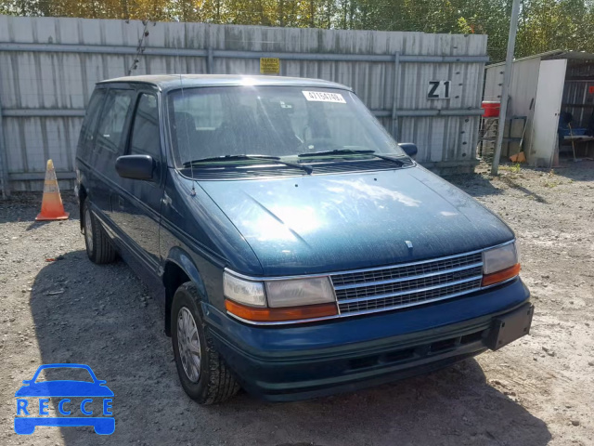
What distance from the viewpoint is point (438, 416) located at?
330 cm

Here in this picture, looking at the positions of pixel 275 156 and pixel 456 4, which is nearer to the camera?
pixel 275 156

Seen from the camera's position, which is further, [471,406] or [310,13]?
[310,13]

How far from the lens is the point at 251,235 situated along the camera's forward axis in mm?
2848

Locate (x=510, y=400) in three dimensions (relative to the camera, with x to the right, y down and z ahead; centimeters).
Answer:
(138, 114, 348)

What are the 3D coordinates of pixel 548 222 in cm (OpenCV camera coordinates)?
(373, -1, 802)

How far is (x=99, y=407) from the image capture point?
134 inches

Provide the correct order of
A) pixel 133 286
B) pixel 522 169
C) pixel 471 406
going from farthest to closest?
1. pixel 522 169
2. pixel 133 286
3. pixel 471 406

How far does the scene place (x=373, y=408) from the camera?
11.1 feet

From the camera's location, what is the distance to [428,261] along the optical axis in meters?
2.94

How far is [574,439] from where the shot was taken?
3.12 m

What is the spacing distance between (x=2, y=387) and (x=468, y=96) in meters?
10.3

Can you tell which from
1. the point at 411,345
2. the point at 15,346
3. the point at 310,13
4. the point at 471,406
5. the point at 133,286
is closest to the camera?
the point at 411,345

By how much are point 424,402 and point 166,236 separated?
6.46 feet

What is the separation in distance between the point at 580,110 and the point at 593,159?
224 cm

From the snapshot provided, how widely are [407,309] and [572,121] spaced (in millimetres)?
15819

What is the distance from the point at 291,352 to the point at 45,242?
17.3 feet

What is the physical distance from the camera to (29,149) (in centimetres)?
912

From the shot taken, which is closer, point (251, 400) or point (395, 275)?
point (395, 275)

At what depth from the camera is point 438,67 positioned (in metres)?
11.0

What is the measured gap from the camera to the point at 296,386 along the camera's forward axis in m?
2.70

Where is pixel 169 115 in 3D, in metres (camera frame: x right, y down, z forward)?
(-0.89, -0.75, 3.79)

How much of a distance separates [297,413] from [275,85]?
2421mm
